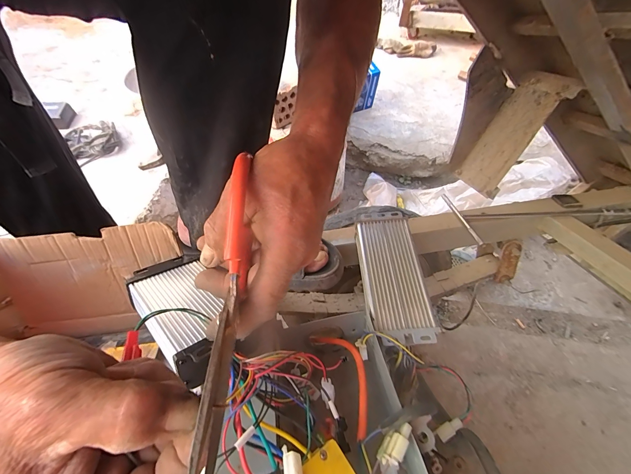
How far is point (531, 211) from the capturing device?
1.712ft

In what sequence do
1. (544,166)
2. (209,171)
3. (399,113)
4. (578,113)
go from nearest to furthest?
(209,171)
(578,113)
(544,166)
(399,113)

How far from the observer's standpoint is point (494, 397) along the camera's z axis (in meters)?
0.805

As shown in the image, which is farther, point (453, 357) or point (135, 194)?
point (135, 194)

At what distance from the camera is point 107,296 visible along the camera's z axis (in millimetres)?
416

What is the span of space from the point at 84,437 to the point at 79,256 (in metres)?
0.355

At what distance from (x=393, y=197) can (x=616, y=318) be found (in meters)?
0.863

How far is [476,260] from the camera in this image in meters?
0.634

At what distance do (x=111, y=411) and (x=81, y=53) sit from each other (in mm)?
1931

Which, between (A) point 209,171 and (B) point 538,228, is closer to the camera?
(A) point 209,171

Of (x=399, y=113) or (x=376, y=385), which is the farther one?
(x=399, y=113)

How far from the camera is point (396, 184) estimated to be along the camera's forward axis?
131.5 cm

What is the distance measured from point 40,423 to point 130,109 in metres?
1.498

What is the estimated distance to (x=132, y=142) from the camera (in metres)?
1.170

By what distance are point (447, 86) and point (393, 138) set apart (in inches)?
17.59

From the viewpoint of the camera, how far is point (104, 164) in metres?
1.105

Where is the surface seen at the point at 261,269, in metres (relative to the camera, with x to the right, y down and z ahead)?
(-0.035, 0.021, 0.188)

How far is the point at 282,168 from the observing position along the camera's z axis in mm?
193

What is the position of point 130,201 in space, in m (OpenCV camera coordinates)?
(-0.722, -0.138, 1.145)

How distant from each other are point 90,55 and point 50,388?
1.927 meters

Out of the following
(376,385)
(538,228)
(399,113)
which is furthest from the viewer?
(399,113)

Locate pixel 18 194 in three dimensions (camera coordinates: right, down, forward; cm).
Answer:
(-45.0, -6.4, 44.3)

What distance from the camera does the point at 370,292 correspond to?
401 millimetres
